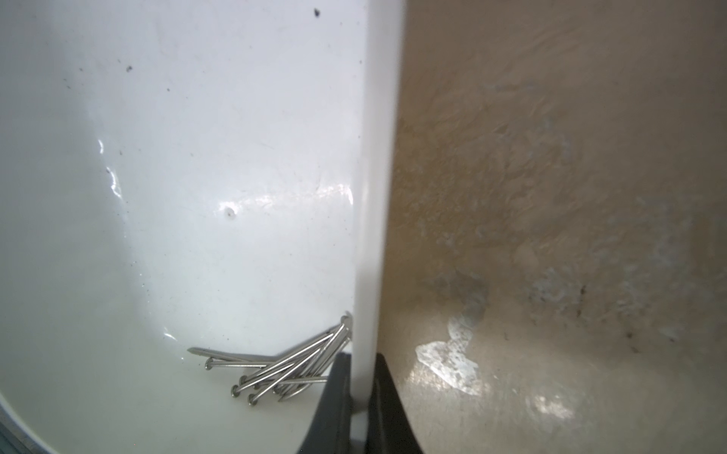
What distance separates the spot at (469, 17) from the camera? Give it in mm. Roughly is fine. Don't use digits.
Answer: One hundred thirty millimetres
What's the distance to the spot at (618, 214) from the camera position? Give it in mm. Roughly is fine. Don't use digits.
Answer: One hundred seven millimetres
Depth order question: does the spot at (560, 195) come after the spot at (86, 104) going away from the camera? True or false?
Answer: False
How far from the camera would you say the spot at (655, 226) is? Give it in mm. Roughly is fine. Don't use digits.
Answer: One hundred three millimetres
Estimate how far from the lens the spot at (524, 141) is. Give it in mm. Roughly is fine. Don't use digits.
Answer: One hundred twenty-one millimetres
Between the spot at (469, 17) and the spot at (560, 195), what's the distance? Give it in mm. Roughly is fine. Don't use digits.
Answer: Ninety-four millimetres
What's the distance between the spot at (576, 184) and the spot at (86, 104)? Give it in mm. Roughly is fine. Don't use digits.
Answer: Two hundred sixty-two millimetres
